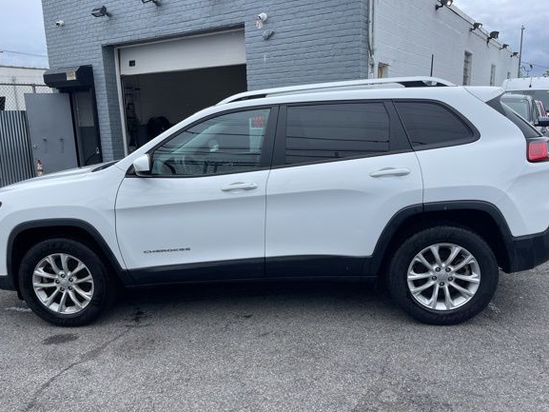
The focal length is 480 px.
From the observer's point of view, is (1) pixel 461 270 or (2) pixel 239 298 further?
(2) pixel 239 298

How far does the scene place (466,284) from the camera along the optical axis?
12.5ft

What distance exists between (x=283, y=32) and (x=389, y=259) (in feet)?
18.5

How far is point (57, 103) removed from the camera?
11.7m

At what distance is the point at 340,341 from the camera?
12.1 feet

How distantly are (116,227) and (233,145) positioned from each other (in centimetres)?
115

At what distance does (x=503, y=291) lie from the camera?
178 inches

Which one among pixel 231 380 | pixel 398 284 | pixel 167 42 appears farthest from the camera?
pixel 167 42

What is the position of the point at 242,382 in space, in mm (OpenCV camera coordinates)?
(-212, 1153, 3177)

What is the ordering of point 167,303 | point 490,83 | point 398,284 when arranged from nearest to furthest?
1. point 398,284
2. point 167,303
3. point 490,83

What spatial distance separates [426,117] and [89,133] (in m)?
9.97

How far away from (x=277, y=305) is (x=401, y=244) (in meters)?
1.28

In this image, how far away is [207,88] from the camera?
16.9 metres

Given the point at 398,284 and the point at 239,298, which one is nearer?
the point at 398,284

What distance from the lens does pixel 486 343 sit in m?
3.55

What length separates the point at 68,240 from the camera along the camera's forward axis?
4.00 m

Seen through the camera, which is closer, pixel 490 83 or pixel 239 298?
pixel 239 298

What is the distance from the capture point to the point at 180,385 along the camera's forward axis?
317 cm

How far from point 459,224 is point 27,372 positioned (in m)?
3.38

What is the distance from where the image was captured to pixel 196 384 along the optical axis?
125 inches

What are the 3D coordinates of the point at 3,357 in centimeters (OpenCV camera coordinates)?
(-205, 115, 368)

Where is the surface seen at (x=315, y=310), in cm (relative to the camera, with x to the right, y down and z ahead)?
(36, 92, 424)

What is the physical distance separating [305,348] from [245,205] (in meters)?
1.17
